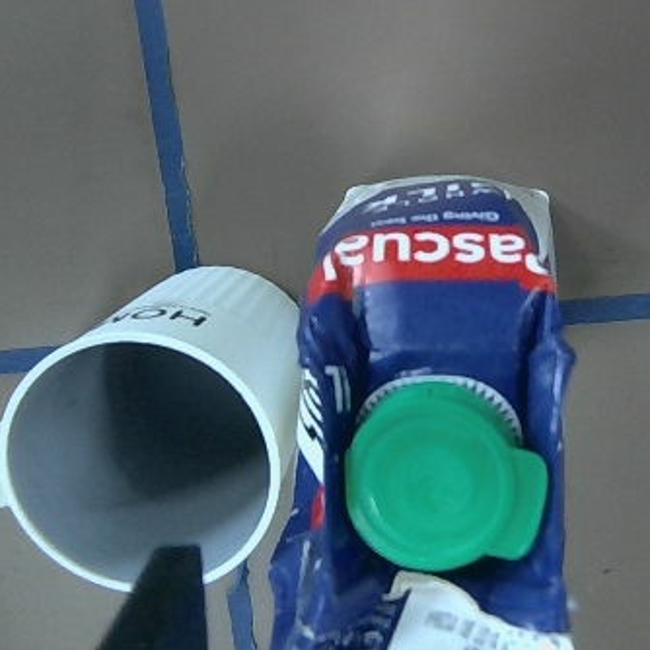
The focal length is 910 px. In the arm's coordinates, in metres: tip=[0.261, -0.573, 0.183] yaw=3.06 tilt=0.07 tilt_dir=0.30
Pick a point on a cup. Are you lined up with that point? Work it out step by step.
Cup: pixel (144, 436)
Where the gripper would land: (473, 559)
Gap right in the image ≈ -0.123 m
Gap up in the image ≈ -0.040 m, ignoring height (the point only appears above the landing spot because of the viewpoint)
Image right, in the arm's axes = (cos(yaw), sin(yaw)) = (cos(3.06), sin(3.06)) = (-0.997, 0.082)
Image up, in the arm's axes = (-sin(yaw), cos(yaw)) = (-0.082, -0.997)
Move = gap right · image right + gap up · image up = -0.123 · (-0.997, 0.082) + (-0.040) · (-0.082, -0.997) = (0.126, 0.030) m
New position = tip + move = (0.261, -0.573) + (0.126, 0.030) = (0.387, -0.543) m
Distance to move = √(0.126² + 0.030²) = 0.130 m
Lined up (within 0.02 m)? 0.130 ≥ 0.02, so no
